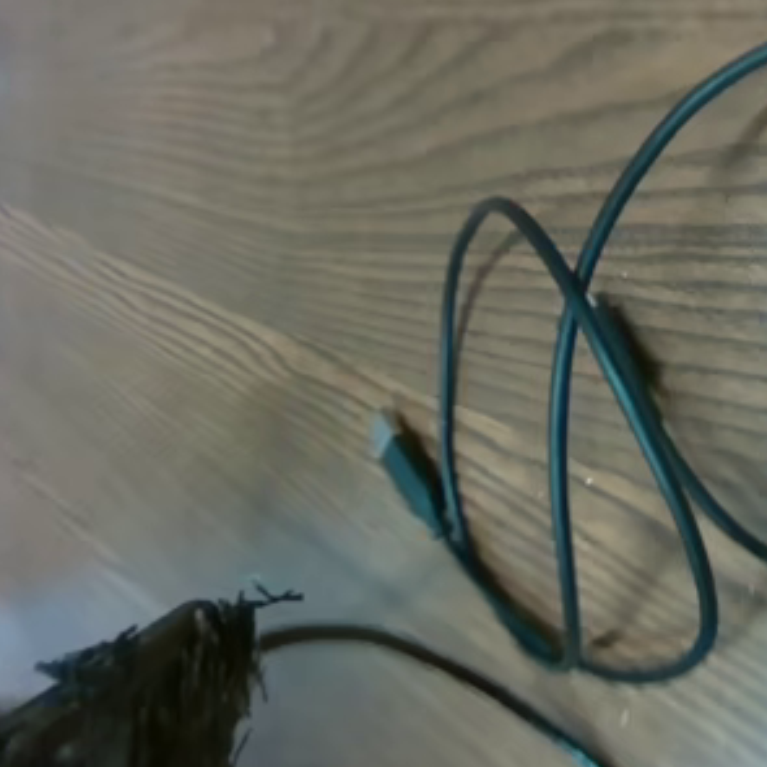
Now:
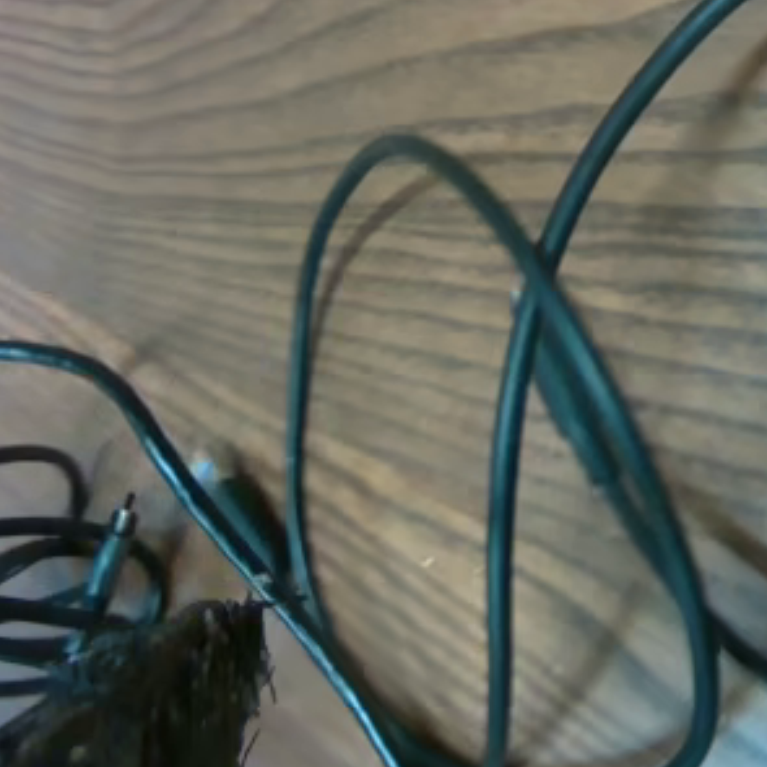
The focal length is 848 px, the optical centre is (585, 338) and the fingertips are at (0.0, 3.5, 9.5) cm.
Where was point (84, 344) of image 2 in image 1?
[271, 349]
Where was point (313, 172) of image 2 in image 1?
[447, 211]
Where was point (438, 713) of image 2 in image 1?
[552, 606]
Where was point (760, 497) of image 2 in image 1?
out of view
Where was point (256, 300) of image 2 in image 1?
[408, 309]
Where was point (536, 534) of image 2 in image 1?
[617, 467]
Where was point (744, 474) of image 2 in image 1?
[759, 412]
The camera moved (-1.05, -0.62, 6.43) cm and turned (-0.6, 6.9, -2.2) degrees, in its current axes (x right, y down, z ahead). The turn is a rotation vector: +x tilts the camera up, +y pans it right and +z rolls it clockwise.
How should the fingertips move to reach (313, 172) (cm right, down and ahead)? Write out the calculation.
In image 1: (447, 211)
Lens distortion: small
With the camera's turn undone = (447, 211) rotated by (0.6, -6.9, 2.2) degrees = (345, 191)
Parallax in x = 345 - 313 = 32 px
Pixels from centre = 345 - 585 = -240 px
Depth = (focal length × move right - pixels from centre × move ahead) / parallax = (848 × (-1.05) - (-240) × 6.43) / 32 = (-890.4 - (-1543.2)) / 32 = 652.8 / 32 = 20.4 cm
Right of the camera = (x - centre x) × depth / focal length = (313 - 585) × 20.4 / 848 = -6.5 cm
Down from the camera = (y - centre y) × depth / focal length = (172 - 338) × 20.4 / 848 = -4.0 cm
Offset = (right, down, depth) - fingertips = (-6.5, -4.0, 20.4) - (0.0, 3.5, 9.5) = (-6.5, -7.5, 10.9) cm
Is that point where the fingertips would close? no
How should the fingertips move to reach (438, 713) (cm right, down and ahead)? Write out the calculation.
In image 1: (552, 606)
Lens distortion: small
With the camera's turn undone = (552, 606) rotated by (0.6, -6.9, 2.2) degrees = (439, 596)
Parallax in y = 596 - 713 = -117 px
Pixels from centre = 596 - 338 = 258 px
Depth = (focal length × move down - pixels from centre × move ahead) / parallax = (848 × (-0.62) - 258 × 6.43) / (-117) = (-525.76 - 1658.94) / (-117) = -2184.7 / (-117) = 18.7 cm
Right of the camera = (x - centre x) × depth / focal length = (438 - 585) × 18.7 / 848 = -3.2 cm
Down from the camera = (y - centre y) × depth / focal length = (713 - 338) × 18.7 / 848 = 8.3 cm
Offset = (right, down, depth) - fingertips = (-3.2, 8.3, 18.7) - (0.0, 3.5, 9.5) = (-3.2, 4.8, 9.2) cm
Is that point where the fingertips would close? no
